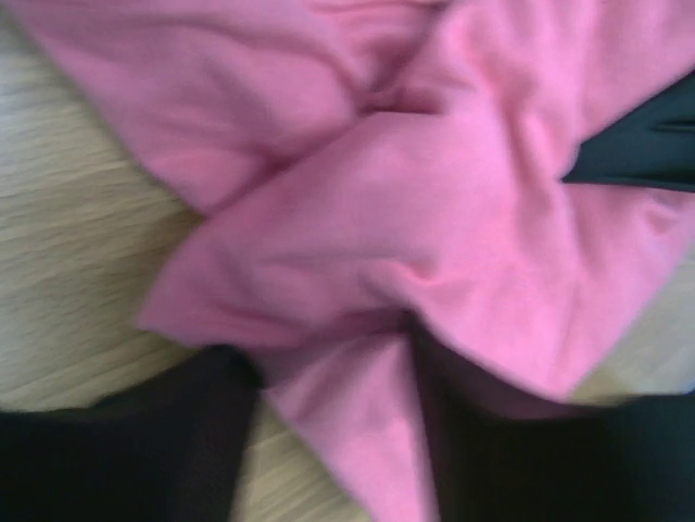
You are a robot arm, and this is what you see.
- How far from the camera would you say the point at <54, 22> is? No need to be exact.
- 4 in
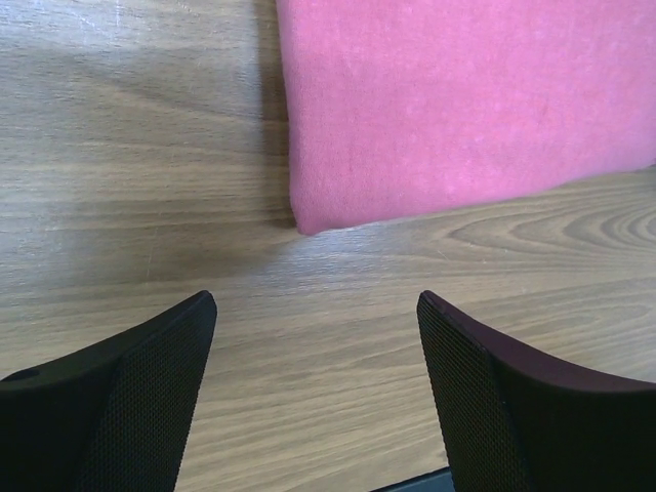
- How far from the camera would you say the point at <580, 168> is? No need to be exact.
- 8 in
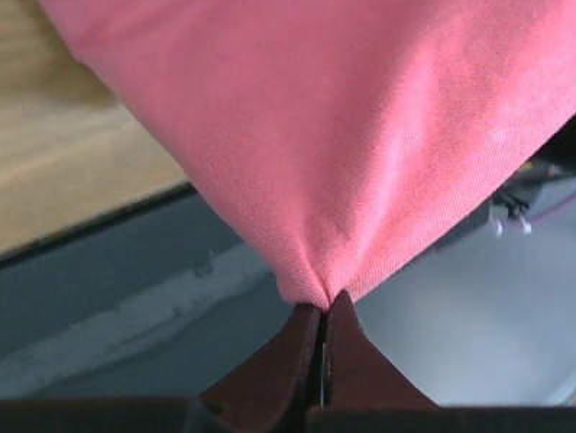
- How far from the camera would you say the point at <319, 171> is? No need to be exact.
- 6 in
